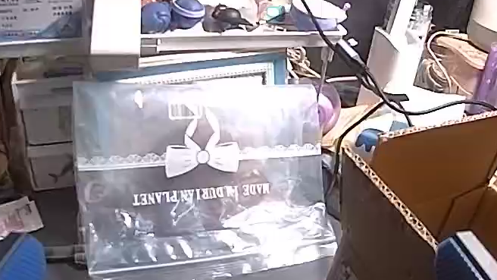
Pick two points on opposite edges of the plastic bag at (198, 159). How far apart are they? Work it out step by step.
Real size ≈ 17.0 cm
Edges: (191, 80), (210, 274)
Size in pixels = √((210 − 191)² + (274 − 80)²) = 195 px
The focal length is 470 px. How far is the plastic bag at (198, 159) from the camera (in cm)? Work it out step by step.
Distance from the camera = focal length × real size / size in pixels = 470 × 17.0 / 195 = 41.0 cm
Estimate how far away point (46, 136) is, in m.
0.415
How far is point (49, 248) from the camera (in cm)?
37.2
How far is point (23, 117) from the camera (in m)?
0.397
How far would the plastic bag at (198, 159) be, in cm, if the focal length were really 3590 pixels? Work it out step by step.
Distance from the camera = focal length × real size / size in pixels = 3590 × 17.0 / 195 = 313.0 cm
